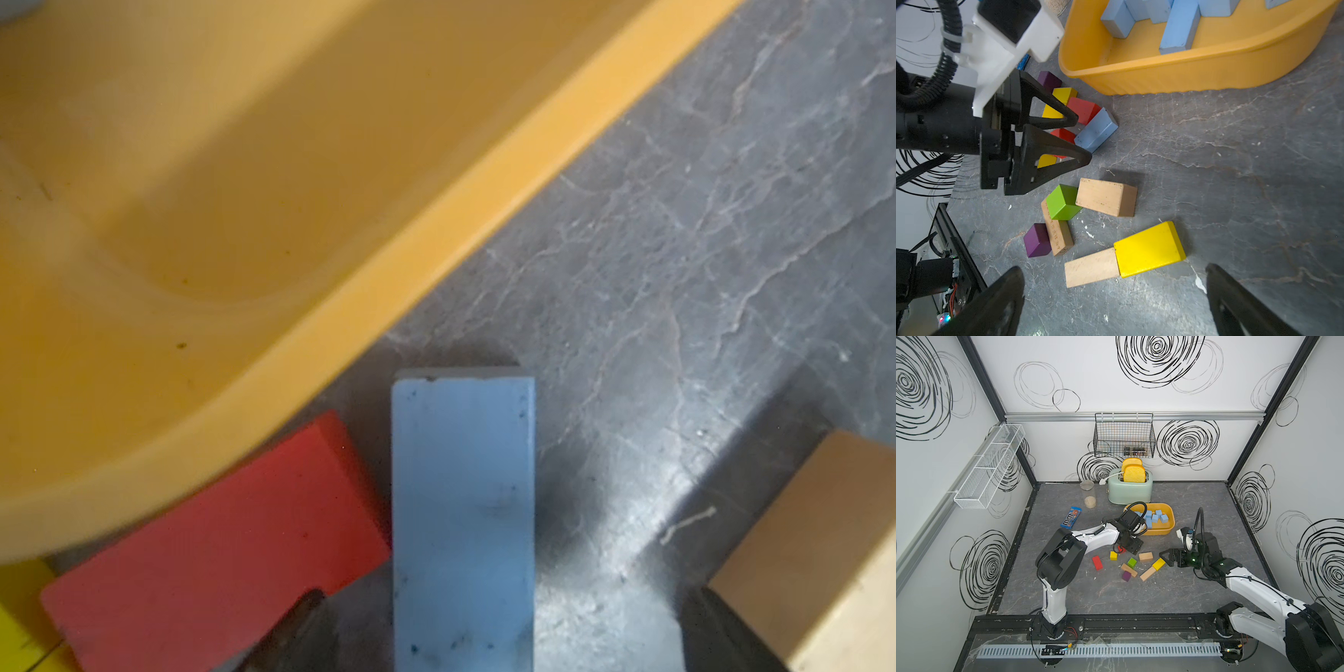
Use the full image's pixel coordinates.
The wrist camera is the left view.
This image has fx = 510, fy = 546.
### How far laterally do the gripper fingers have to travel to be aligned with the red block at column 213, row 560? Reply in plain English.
For the fingers to line up with the red block at column 213, row 560, the hand should shift 5.7 centimetres to the left.

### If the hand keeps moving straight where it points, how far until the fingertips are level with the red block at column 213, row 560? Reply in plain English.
Moving straight along its axis, the tool tip reaches the level of the red block at column 213, row 560 after 0.5 centimetres.

